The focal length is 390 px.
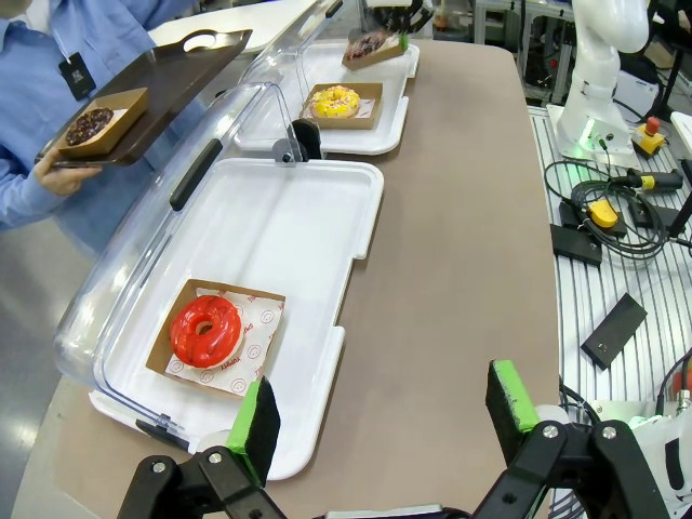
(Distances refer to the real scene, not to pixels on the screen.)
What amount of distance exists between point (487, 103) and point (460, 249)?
393 millimetres

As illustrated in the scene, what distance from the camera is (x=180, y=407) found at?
40.9cm

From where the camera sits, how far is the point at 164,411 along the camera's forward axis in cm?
40.7

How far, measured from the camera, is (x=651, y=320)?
21.57 inches

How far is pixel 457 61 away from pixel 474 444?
84.3 centimetres

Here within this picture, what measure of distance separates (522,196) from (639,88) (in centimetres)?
186.5

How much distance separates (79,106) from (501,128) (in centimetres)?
75.9

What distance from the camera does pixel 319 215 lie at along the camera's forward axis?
56.1 cm

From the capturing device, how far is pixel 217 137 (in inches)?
14.97

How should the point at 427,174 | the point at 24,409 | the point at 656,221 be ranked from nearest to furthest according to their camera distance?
the point at 427,174, the point at 656,221, the point at 24,409

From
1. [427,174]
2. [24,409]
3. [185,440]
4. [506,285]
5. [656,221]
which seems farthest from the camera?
[24,409]

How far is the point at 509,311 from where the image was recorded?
445mm

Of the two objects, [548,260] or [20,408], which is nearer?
[548,260]

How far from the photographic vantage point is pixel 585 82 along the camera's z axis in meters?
0.705

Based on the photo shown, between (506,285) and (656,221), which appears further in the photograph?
(656,221)

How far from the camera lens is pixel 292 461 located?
345mm

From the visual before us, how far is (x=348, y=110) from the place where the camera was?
2.275ft

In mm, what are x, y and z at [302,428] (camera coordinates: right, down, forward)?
(-43, 164, 369)

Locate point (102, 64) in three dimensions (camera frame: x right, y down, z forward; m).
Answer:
(-0.433, -0.357, 0.538)

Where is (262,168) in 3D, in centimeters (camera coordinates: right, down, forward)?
(-13.8, -16.0, 62.8)

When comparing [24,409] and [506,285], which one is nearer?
[506,285]

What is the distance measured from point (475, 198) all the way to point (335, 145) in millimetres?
240

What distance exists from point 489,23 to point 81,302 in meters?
3.454
